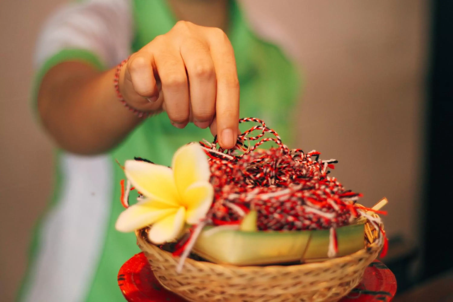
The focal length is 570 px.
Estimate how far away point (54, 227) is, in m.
0.578
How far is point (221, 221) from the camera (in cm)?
32.5
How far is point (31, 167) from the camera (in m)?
0.557
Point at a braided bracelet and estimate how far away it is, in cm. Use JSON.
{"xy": [121, 96], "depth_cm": 47.4}
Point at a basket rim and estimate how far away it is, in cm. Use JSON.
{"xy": [269, 268], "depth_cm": 31.2}
